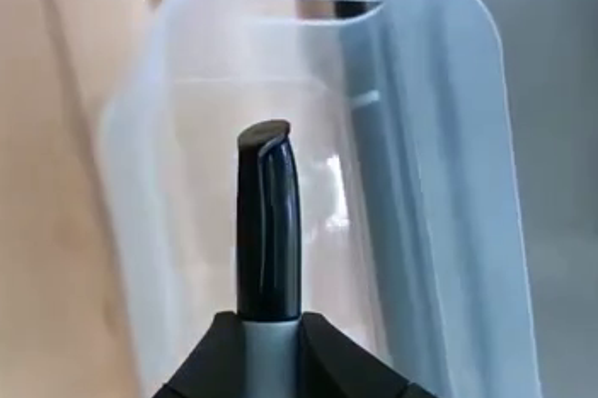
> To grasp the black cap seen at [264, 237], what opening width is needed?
Something like 11 millimetres.
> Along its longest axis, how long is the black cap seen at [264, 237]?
Maybe 37 millimetres.
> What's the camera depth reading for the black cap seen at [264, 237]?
That's 99 millimetres.
